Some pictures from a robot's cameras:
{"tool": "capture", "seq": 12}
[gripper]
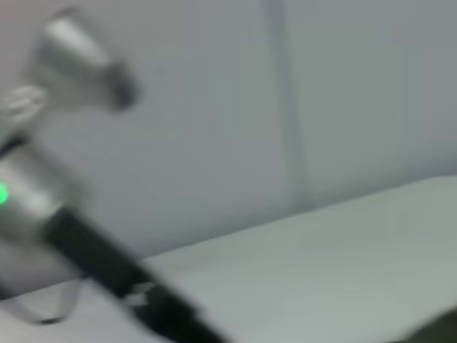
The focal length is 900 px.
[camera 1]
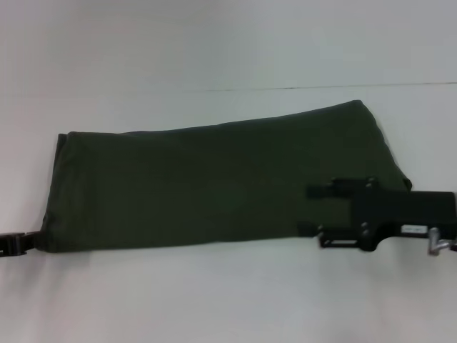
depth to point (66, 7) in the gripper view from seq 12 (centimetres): 79
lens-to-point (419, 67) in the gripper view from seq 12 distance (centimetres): 88
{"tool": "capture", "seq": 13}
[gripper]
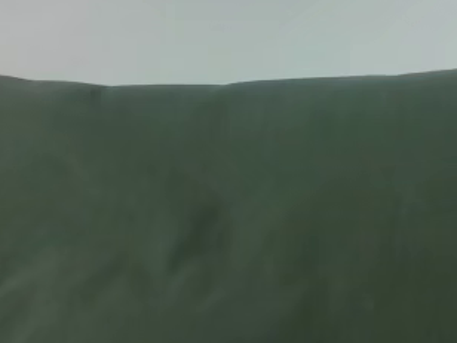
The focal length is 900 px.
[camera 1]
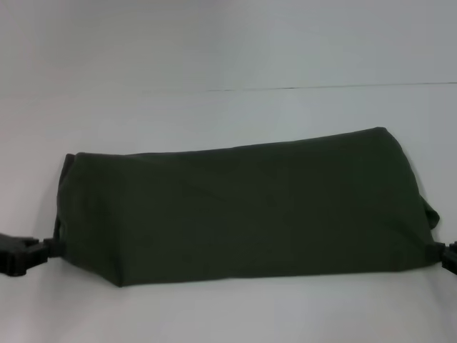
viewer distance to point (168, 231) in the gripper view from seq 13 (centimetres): 39
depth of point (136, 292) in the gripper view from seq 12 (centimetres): 51
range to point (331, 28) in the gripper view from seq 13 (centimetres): 49
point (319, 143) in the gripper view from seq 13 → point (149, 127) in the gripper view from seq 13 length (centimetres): 10
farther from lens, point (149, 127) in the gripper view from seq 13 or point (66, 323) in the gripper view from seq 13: point (149, 127) in the gripper view from seq 13
